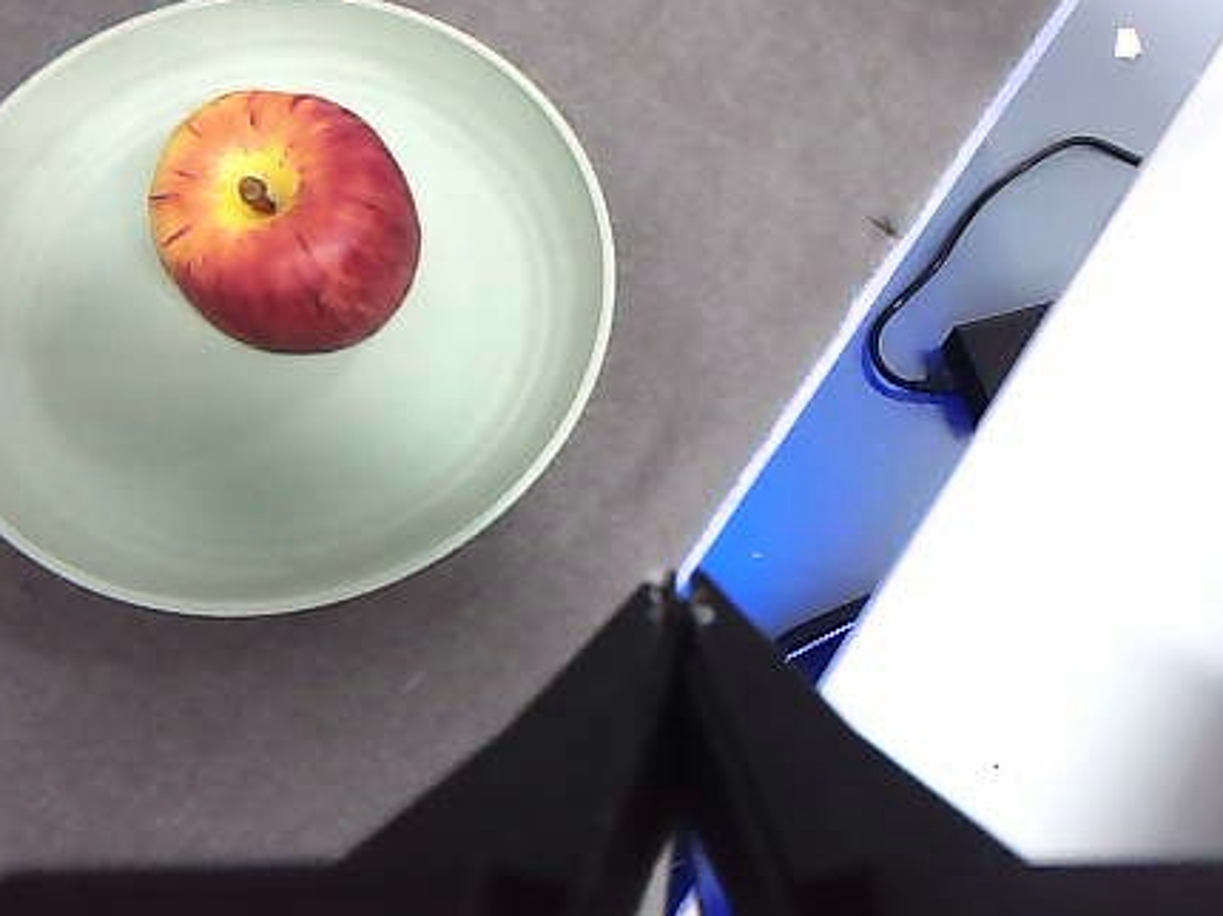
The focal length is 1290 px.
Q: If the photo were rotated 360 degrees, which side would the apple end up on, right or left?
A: left
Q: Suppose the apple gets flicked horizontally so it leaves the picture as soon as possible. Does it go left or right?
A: left
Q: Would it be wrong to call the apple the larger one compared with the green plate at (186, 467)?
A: yes
